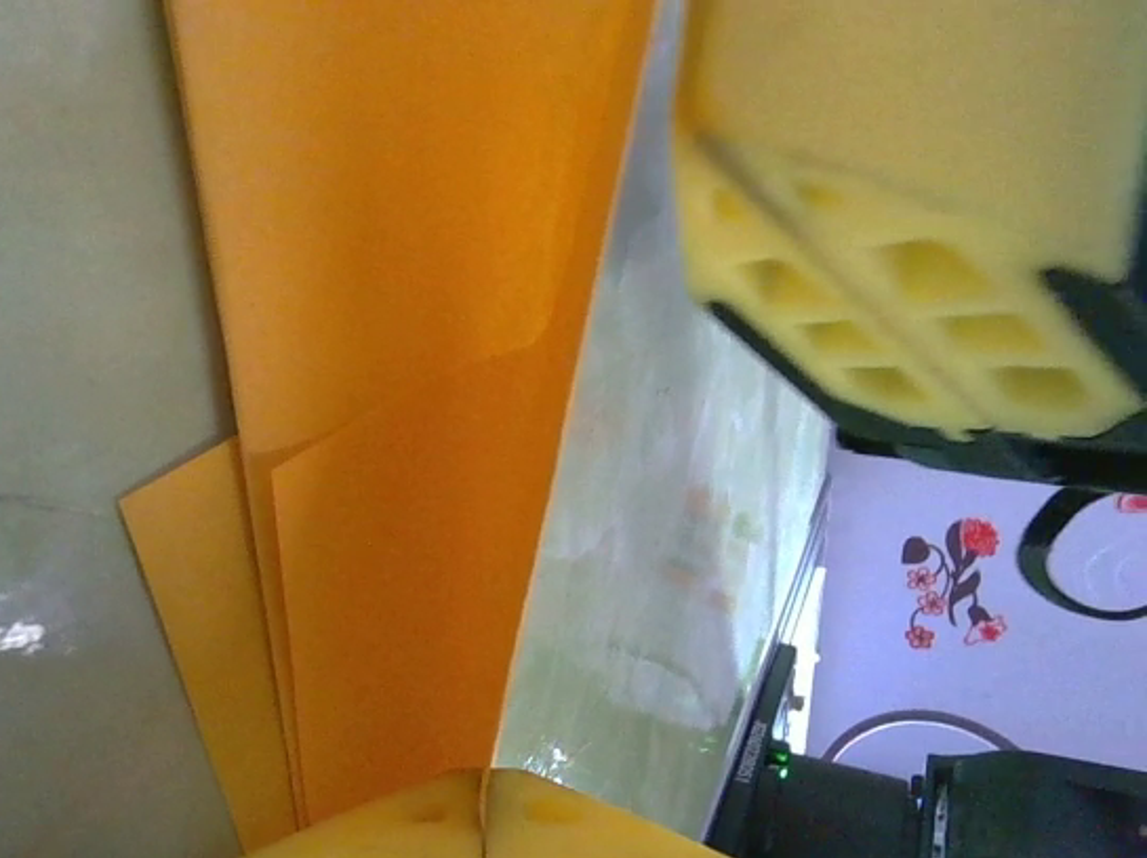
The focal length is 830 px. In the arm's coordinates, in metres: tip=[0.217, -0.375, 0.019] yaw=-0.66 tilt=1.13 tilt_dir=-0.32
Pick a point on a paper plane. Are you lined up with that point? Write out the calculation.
Paper plane: pixel (409, 421)
Where the gripper would land if it went straight down: (429, 747)
Gap right in the picture: about -0.005 m
Gap up in the picture: about 0.039 m
Picture right, in the arm's axes = (cos(yaw), sin(yaw)) = (cos(-0.66), sin(-0.66)) = (0.790, -0.613)
Picture up, in the arm's axes = (-sin(yaw), cos(yaw)) = (0.613, 0.790)
Move = gap right * picture right + gap up * picture up = -0.005 * (0.790, -0.613) + 0.039 * (0.613, 0.790) = (0.020, 0.034) m
New position = tip + move = (0.217, -0.375) + (0.020, 0.034) = (0.237, -0.341) m
Length of the move = sqrt(0.020^2 + 0.034^2) = 0.039 m
Lined up (within 0.02 m)? 0.039 >= 0.02, so no
